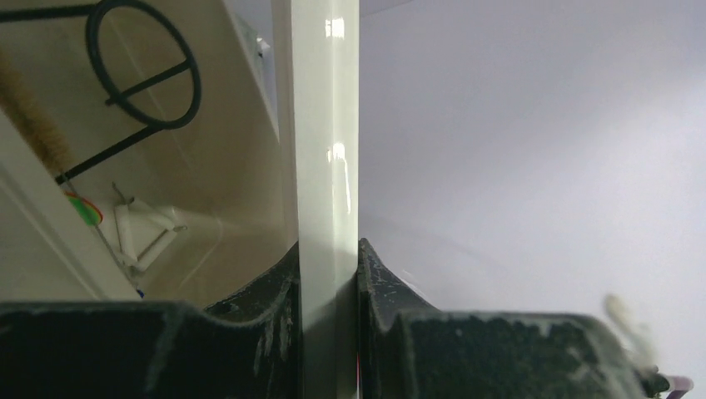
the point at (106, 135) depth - 0.321 metres
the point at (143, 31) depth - 0.302 metres
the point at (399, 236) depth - 0.582 metres
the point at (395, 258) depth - 0.582 metres
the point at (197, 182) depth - 0.367 metres
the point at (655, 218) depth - 0.474 metres
